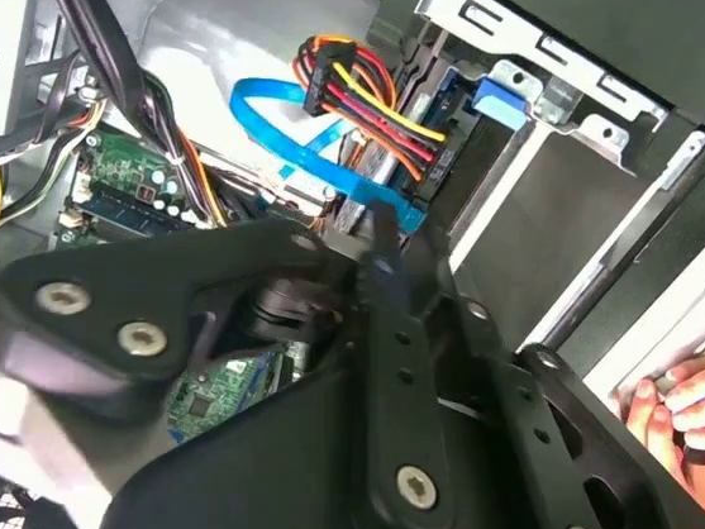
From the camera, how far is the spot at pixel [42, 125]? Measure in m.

around 0.240 m

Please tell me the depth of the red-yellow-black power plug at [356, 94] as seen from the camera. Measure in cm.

around 16.5 cm

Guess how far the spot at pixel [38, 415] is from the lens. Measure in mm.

around 67 mm

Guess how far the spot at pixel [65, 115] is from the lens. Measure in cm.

around 26.5 cm

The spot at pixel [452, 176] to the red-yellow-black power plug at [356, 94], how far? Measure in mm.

around 43 mm

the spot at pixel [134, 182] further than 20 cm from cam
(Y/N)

Y

